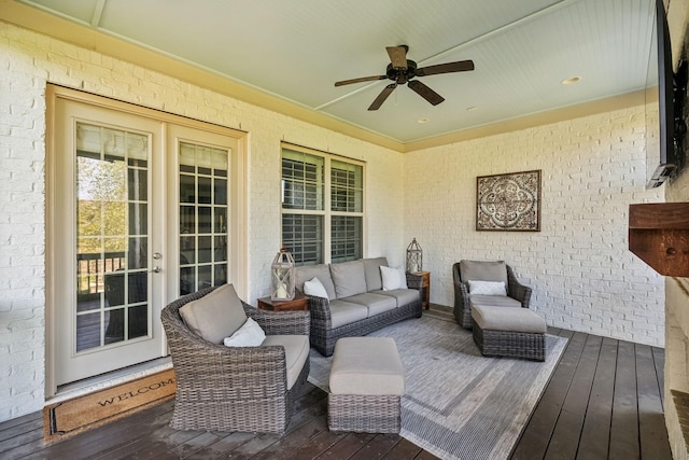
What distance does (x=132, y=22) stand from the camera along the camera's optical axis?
7.91ft

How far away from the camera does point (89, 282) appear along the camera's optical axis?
2.68 meters

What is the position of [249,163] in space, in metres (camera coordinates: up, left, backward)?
(0.81, 1.16, -3.67)

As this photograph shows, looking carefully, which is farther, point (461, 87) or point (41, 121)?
point (461, 87)

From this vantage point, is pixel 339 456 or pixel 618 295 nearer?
pixel 339 456

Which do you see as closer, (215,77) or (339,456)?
(339,456)

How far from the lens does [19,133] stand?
87.7 inches

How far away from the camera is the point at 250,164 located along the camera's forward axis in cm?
367

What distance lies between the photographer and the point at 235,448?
1.88 metres

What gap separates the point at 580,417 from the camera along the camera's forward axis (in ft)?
7.27

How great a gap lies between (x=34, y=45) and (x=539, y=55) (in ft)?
13.8

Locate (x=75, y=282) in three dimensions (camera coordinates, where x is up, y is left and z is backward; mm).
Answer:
(-453, 2305, -2596)

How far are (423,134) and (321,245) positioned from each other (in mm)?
2605

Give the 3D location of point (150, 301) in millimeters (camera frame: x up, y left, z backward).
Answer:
(-705, 1928, -3000)

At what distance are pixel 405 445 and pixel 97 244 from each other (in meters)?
2.98

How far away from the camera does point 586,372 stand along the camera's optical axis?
2910 millimetres

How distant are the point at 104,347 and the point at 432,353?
319 centimetres

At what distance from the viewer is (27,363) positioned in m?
2.26

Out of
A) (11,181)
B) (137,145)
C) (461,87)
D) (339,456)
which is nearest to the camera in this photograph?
(339,456)

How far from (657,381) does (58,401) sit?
16.4 feet

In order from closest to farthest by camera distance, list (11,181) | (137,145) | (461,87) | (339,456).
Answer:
(339,456), (11,181), (137,145), (461,87)

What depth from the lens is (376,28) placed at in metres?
2.45

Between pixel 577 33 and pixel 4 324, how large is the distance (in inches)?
195
